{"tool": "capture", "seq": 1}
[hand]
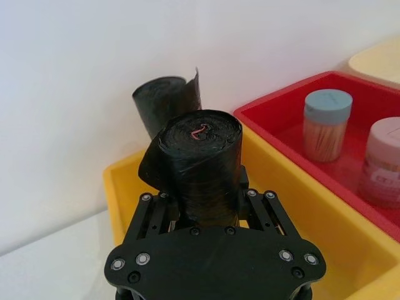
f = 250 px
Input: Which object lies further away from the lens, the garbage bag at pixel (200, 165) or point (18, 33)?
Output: point (18, 33)
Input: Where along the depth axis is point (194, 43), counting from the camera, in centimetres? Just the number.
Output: 28.3
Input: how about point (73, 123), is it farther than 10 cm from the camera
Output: Yes.
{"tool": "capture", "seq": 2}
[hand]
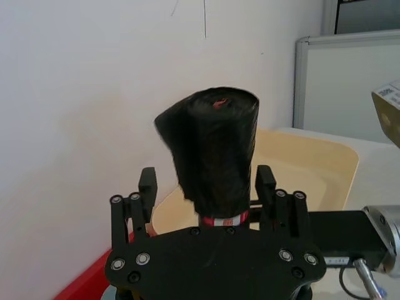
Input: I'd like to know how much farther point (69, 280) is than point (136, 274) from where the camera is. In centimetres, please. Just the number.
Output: 22.5
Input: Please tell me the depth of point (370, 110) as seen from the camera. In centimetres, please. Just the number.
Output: 93.6
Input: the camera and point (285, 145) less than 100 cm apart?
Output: Yes.
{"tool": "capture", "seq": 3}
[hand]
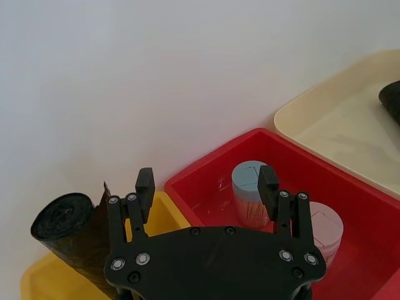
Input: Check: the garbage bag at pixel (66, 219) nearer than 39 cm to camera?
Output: Yes.
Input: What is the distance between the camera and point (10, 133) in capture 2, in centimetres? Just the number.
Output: 23.9
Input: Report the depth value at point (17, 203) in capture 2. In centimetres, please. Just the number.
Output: 25.6
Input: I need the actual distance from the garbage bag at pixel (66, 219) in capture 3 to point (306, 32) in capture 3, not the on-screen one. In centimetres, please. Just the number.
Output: 39.3
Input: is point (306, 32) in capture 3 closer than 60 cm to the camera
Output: Yes.
